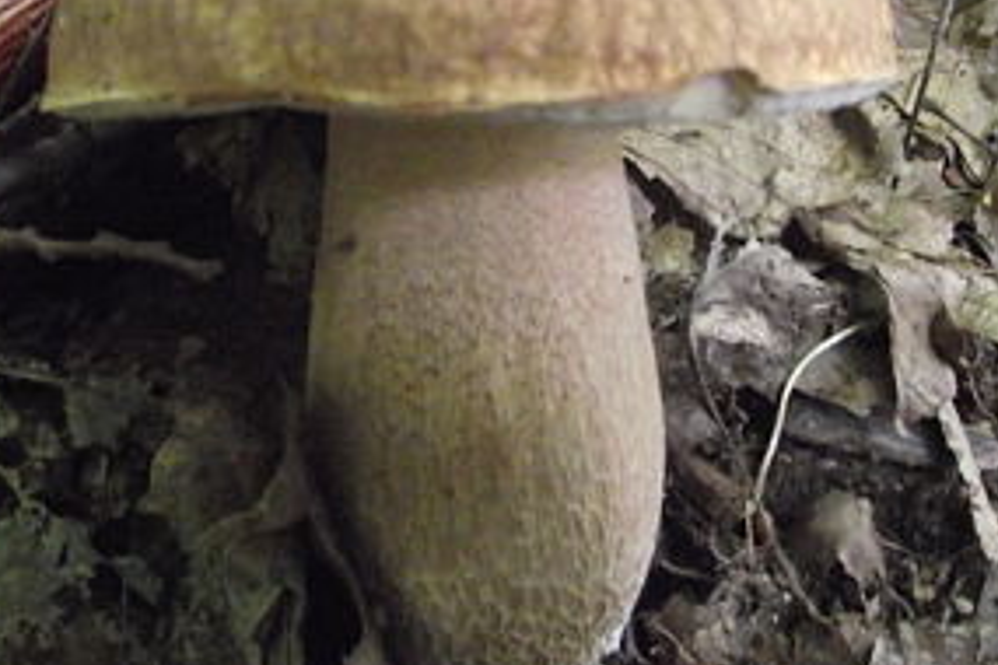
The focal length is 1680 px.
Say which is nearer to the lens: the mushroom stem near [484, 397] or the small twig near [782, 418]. The mushroom stem
